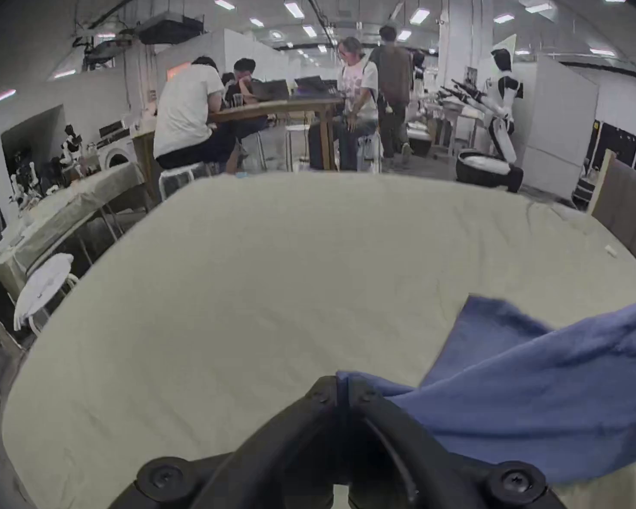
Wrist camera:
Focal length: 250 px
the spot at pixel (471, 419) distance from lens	7.3 in
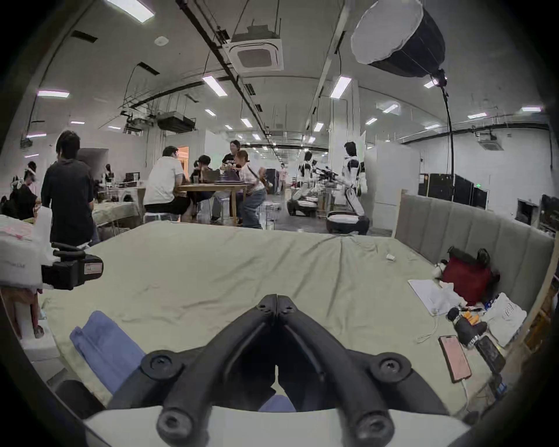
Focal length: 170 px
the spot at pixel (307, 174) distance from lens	141.1 in
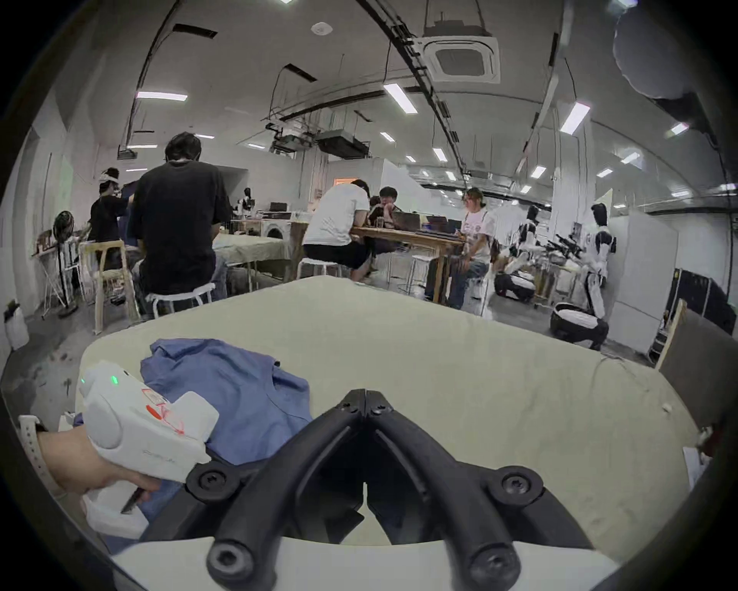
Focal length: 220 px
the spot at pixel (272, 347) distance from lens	19.5 in
